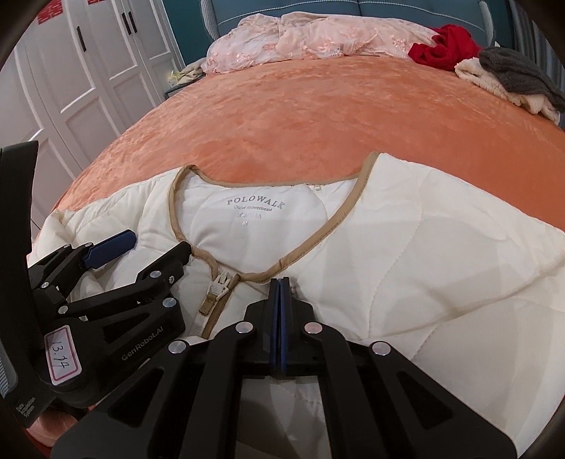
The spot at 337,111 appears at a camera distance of 23.7 cm.
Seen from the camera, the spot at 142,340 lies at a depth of 6.9 cm.
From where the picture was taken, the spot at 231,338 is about 6.9 cm away.
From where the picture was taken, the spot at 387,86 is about 29.4 cm away.
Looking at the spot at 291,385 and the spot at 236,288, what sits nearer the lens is the spot at 291,385.
